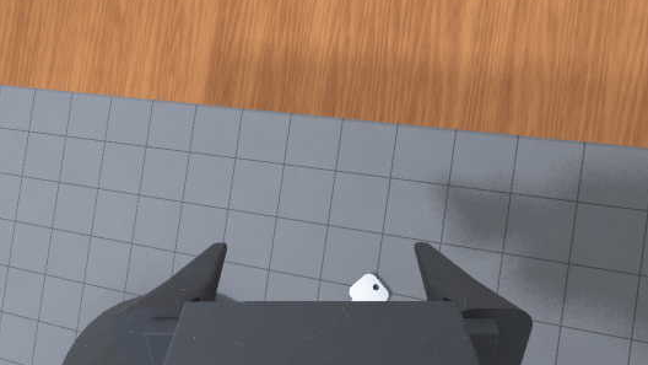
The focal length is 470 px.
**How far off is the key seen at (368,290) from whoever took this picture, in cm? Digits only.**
29.4

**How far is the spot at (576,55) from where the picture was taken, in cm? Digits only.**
99.8

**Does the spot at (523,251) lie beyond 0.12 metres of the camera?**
Yes.

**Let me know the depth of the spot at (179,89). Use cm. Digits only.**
121.2

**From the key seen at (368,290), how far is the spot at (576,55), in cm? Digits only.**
92.3

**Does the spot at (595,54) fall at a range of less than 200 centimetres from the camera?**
Yes.

